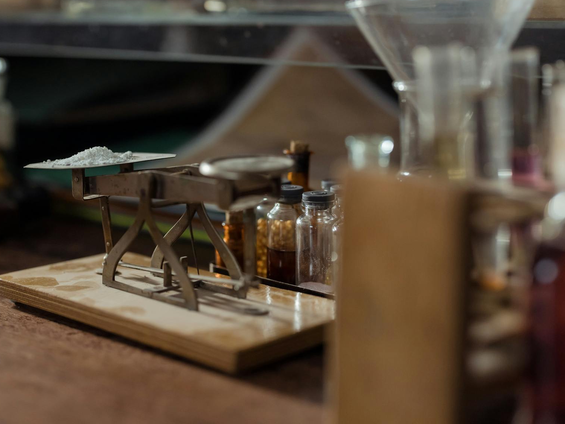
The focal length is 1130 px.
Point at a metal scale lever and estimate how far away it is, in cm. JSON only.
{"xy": [194, 194], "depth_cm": 65.3}
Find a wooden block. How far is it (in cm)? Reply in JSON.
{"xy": [176, 322], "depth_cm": 65.4}
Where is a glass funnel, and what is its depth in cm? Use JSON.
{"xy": [437, 28], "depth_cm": 67.3}
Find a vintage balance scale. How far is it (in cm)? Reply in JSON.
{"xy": [167, 278], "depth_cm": 70.4}
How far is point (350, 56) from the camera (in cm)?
84.1
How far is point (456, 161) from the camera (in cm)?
54.9
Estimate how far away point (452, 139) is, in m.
0.547
